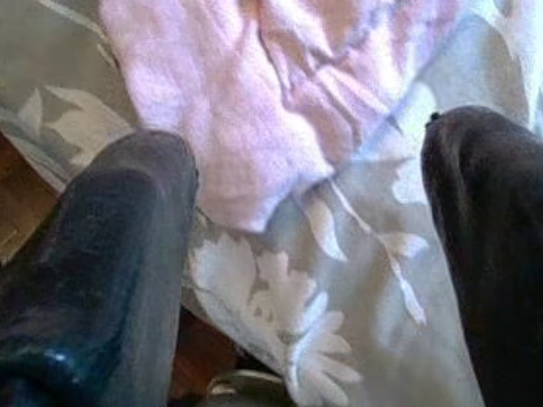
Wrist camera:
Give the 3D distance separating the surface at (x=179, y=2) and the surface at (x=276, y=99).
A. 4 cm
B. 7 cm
A
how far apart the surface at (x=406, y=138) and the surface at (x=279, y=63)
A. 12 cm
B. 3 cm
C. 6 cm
C
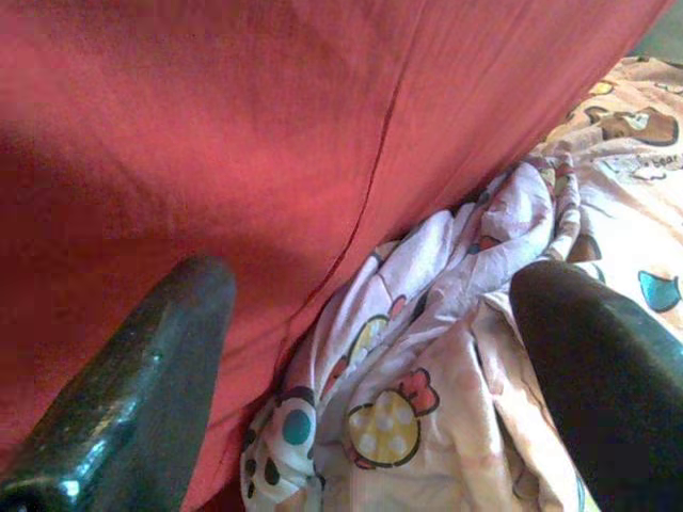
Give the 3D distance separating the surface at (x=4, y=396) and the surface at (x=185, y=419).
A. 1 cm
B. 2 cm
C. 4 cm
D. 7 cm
D
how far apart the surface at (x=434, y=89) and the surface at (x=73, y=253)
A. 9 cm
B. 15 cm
B
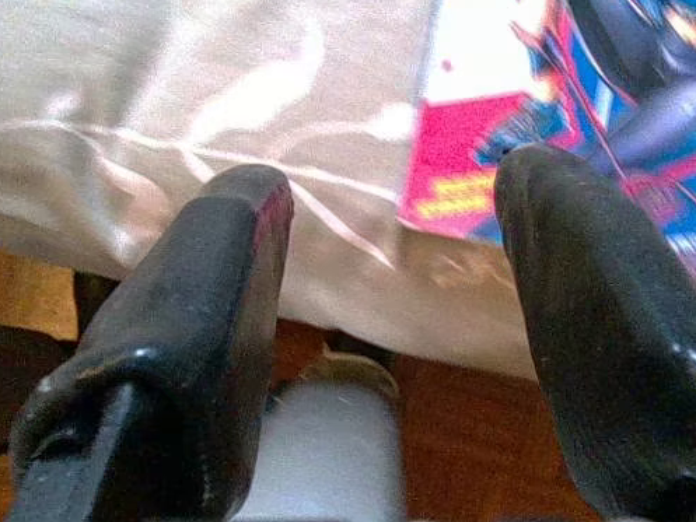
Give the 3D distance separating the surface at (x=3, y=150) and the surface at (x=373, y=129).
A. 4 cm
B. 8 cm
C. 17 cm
C
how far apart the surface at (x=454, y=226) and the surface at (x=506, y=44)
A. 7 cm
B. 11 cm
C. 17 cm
A
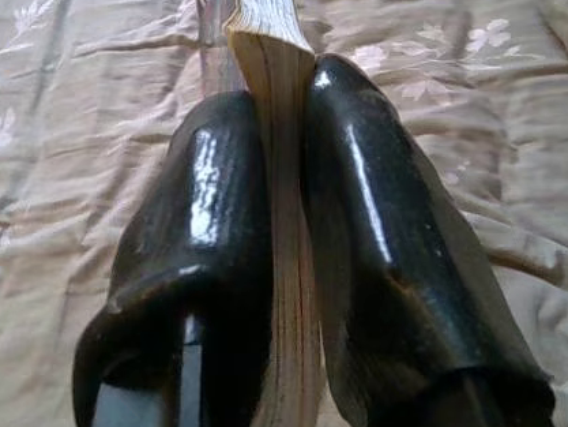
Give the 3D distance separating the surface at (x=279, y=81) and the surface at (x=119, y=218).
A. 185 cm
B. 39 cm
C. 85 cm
B
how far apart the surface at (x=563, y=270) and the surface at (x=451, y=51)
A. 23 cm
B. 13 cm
A
